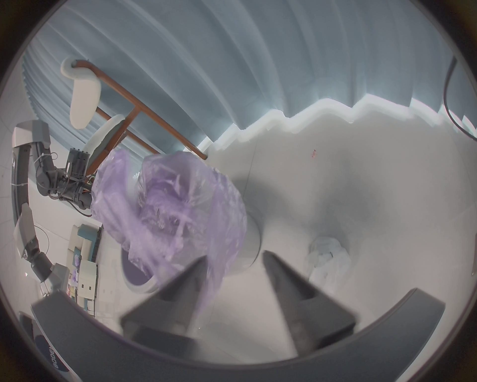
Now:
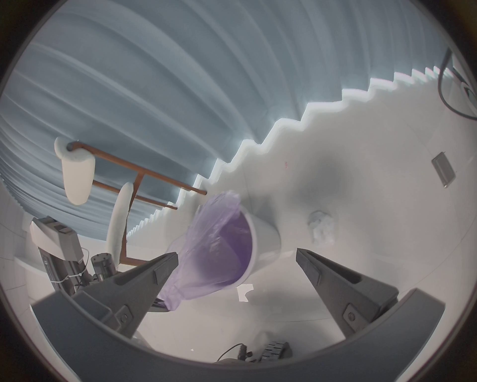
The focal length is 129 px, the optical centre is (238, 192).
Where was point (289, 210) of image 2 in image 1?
[291, 217]
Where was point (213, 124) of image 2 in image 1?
[238, 75]
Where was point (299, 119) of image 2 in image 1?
[350, 106]
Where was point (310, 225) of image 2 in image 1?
[312, 254]
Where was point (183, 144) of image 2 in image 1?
[196, 91]
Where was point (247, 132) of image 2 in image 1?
[279, 98]
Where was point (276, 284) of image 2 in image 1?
[229, 303]
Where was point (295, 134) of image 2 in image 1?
[340, 123]
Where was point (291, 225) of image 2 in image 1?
[285, 238]
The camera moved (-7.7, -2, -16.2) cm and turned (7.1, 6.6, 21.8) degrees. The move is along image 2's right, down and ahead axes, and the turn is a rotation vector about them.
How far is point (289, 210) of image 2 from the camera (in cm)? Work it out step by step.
Same point in image 1: (291, 217)
Lens distortion: small
Corrected for the turn = (291, 217) rotated by (-7.1, -6.6, -21.8) degrees = (284, 214)
Shift in x = 284 - 289 = -5 px, too small to triangulate
Depth by eye ≈ 48.6 cm
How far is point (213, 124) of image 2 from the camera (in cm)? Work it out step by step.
Same point in image 1: (238, 75)
Lens distortion: too large to triangulate
Depth by eye ≈ 58.0 cm
